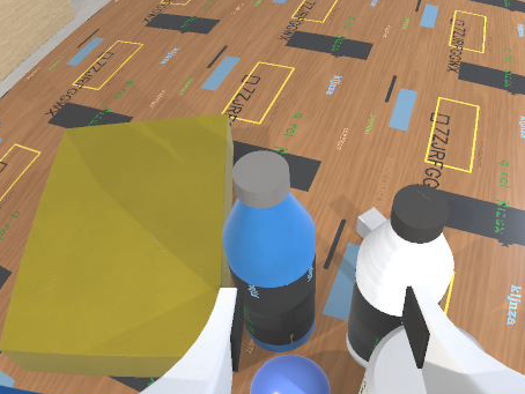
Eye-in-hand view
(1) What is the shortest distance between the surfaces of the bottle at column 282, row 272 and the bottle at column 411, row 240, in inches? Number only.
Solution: 1.1
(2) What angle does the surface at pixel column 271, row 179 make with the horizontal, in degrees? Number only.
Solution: 0
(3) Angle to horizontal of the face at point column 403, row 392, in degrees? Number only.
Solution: 0
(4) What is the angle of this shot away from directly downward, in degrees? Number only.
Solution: 40
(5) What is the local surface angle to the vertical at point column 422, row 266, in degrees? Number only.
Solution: 26
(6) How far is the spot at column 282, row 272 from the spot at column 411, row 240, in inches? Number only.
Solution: 3.1
